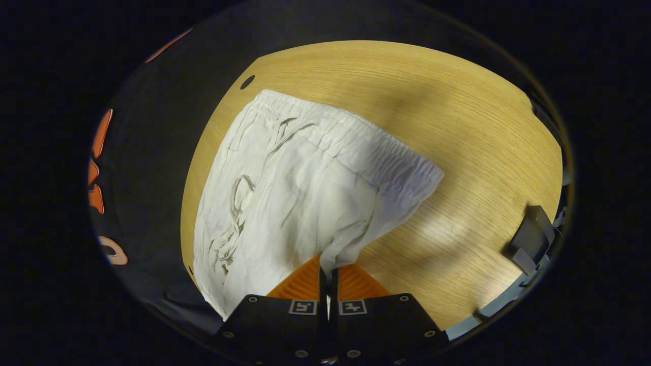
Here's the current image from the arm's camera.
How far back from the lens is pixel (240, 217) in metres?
0.197m.
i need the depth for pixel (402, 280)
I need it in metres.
0.102m.
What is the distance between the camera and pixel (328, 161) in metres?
0.143m.
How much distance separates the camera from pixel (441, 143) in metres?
0.104m.
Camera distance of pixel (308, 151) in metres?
0.155m.
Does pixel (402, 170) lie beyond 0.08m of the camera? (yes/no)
Yes.
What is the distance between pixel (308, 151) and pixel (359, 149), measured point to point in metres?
0.051m.
